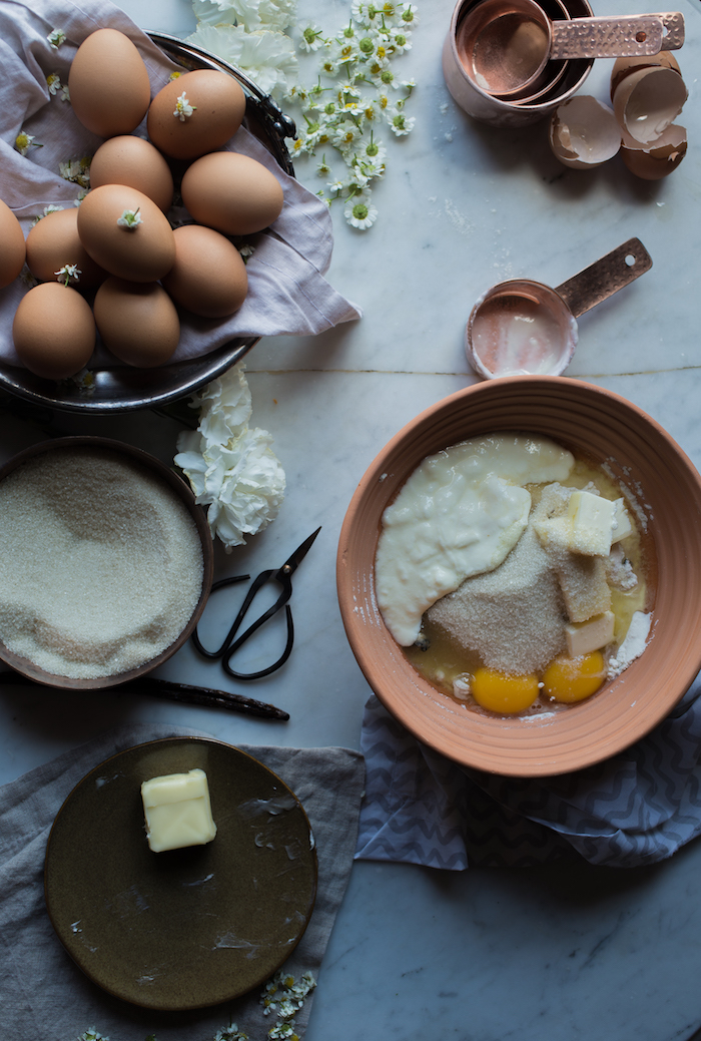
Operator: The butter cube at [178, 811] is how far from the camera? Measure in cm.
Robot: 48.7 cm.
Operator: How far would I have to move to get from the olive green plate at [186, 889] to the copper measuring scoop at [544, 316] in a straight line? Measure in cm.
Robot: 39.0 cm.
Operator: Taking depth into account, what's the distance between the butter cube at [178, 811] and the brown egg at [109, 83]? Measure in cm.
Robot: 37.7 cm.
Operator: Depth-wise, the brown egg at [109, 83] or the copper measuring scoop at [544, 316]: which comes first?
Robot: The brown egg.
